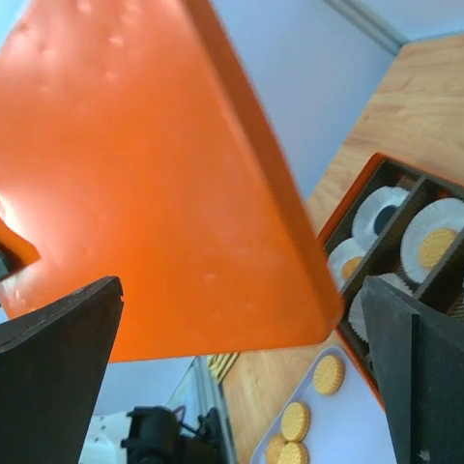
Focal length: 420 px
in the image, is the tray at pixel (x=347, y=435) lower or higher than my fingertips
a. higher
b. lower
b. lower
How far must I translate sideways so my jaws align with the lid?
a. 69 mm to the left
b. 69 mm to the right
a. 69 mm to the left
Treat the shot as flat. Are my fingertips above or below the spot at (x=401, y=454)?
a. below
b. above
b. above
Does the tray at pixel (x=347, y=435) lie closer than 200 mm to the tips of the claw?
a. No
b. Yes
a. No
